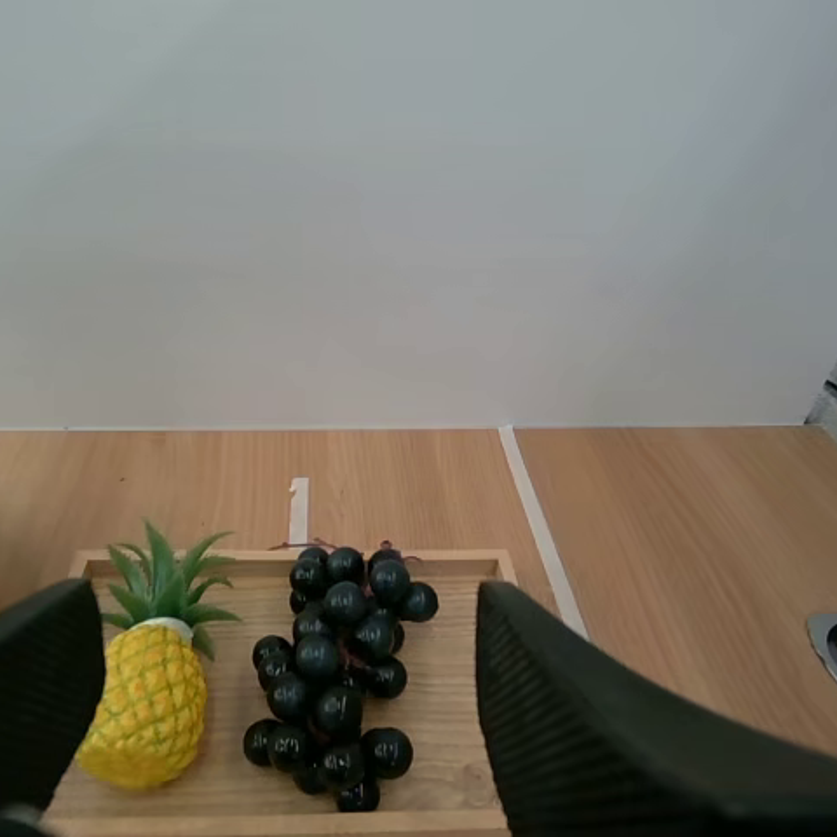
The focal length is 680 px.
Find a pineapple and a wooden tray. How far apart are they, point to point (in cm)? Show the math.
Pineapple: at (145, 731), depth ≈ 28.0 cm
Wooden tray: at (227, 797), depth ≈ 31.0 cm
Difference in the image plane ≈ 5.3 cm
Depth difference = 31.0 − 28.0 = 3.0 cm
Distance = √(difference in the image plane² + depth difference²) = √(5.3² + 3.0²) = 6.1 cm
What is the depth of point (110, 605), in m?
0.393
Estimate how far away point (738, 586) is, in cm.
42.7
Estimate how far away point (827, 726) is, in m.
0.354
